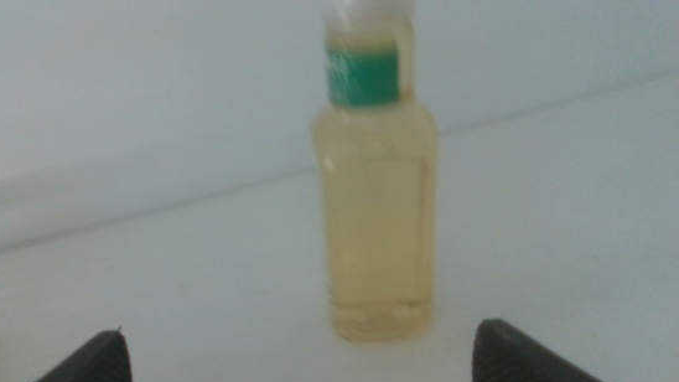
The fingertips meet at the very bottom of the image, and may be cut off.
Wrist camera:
Prompt: Can you tell how far the yellow-liquid bottle near (x=374, y=212) is from the camera, in inches? A rough figure will do. Answer in a sentence.
Response: The camera is 11 in from the yellow-liquid bottle near (x=374, y=212).

Prompt: If you want to line up with the yellow-liquid bottle near (x=374, y=212), is it a left or a right move? Tell me briefly.
Response: Right!

